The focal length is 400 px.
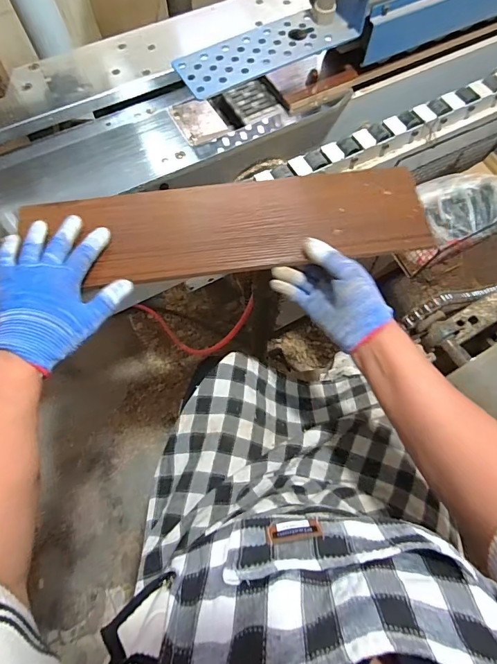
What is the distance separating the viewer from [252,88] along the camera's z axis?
56.3 cm

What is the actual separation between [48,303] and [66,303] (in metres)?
0.016

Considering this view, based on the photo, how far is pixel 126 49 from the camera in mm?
563

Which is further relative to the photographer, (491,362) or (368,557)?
(491,362)

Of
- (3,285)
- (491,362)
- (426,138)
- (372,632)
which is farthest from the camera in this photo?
(491,362)

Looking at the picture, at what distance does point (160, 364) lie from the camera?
4.478ft

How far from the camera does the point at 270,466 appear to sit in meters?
0.545

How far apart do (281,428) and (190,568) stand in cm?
35.4

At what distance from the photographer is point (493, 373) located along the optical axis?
629 millimetres

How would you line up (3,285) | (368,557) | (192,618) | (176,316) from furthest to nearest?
(176,316) > (3,285) > (368,557) > (192,618)

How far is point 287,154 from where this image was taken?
0.584 metres

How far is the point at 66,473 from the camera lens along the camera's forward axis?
1.263 meters

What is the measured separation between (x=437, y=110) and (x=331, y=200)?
23.9 cm

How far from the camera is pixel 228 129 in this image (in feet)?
1.777

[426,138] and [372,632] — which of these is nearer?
[372,632]

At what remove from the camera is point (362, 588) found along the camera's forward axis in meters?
0.252

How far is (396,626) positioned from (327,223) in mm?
372

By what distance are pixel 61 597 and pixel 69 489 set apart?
28.6 cm

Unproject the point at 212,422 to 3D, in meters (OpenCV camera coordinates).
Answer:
(-0.052, 0.131, 0.575)

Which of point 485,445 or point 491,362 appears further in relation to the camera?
point 491,362

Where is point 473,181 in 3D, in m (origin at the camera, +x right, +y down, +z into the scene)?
(0.387, -0.259, 0.684)

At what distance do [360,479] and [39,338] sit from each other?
0.454 meters

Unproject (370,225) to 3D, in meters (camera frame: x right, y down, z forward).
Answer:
(0.141, -0.123, 0.460)
